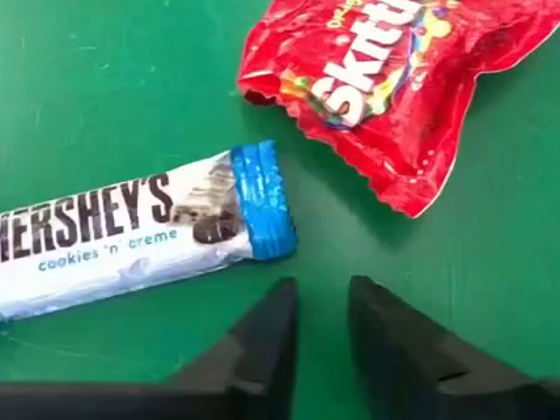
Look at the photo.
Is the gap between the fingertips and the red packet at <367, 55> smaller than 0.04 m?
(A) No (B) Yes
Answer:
A
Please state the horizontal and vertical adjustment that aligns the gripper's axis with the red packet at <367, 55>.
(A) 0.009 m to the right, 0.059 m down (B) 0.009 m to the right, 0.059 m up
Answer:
B
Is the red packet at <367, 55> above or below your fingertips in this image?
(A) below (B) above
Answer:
B
